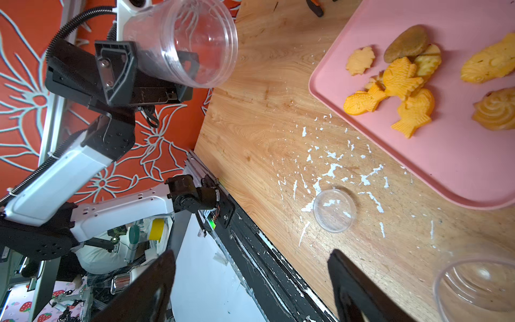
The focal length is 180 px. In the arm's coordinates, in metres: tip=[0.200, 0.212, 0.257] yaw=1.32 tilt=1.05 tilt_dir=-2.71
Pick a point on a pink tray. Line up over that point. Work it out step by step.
Pink tray: pixel (460, 157)
Going straight down, the gripper lands at: (381, 230)
Offset right in the image ≈ 0.091 m
Offset up in the image ≈ 0.082 m
Image right, in the arm's axes = (cos(yaw), sin(yaw)) = (cos(1.32), sin(1.32)) = (0.248, 0.969)
Image up, in the arm's axes = (-sin(yaw), cos(yaw)) = (-0.969, 0.248)
Move = offset right × image right + offset up × image up = 0.091 × (0.248, 0.969) + 0.082 × (-0.969, 0.248) = (-0.057, 0.109) m
Goal = tip + move = (0.200, 0.212) + (-0.057, 0.109) = (0.143, 0.321) m
Distance to move = √((-0.057)² + 0.109²) = 0.123 m
Lined up already (within 0.02 m)? 0.123 ≥ 0.02, so no
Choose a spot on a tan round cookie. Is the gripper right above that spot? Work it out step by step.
Tan round cookie: pixel (410, 44)
Going straight down, the gripper lands at: (381, 230)
Offset right in the image ≈ 0.076 m
Offset up in the image ≈ 0.231 m
Image right, in the arm's axes = (cos(yaw), sin(yaw)) = (cos(1.32), sin(1.32)) = (0.248, 0.969)
Image up, in the arm's axes = (-sin(yaw), cos(yaw)) = (-0.969, 0.248)
Move = offset right × image right + offset up × image up = 0.076 × (0.248, 0.969) + 0.231 × (-0.969, 0.248) = (-0.205, 0.131) m
Goal = tip + move = (0.200, 0.212) + (-0.205, 0.131) = (-0.005, 0.343) m
Distance to move = √((-0.205)² + 0.131²) = 0.243 m
Lined up (within 0.02 m)? 0.243 ≥ 0.02, so no
